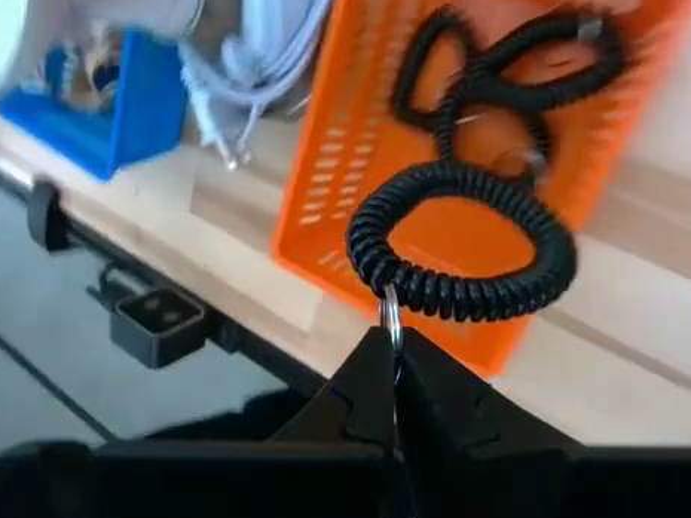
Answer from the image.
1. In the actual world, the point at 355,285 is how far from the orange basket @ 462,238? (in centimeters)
6.0cm
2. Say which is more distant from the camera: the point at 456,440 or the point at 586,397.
the point at 586,397
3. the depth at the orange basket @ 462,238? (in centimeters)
23.5cm
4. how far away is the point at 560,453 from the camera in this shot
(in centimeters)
3.6cm
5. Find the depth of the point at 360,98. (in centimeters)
21.4cm
